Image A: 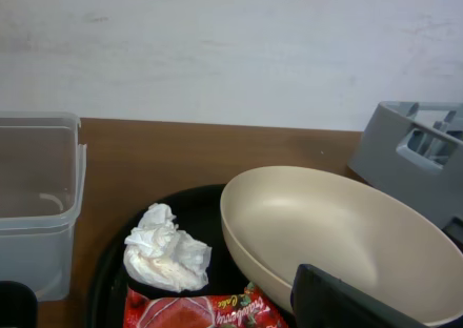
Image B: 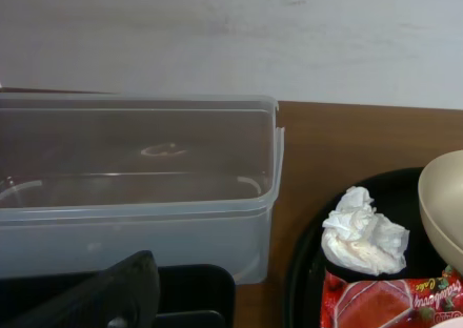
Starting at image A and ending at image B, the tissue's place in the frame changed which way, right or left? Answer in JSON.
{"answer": "right"}
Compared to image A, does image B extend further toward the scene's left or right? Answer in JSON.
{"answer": "left"}
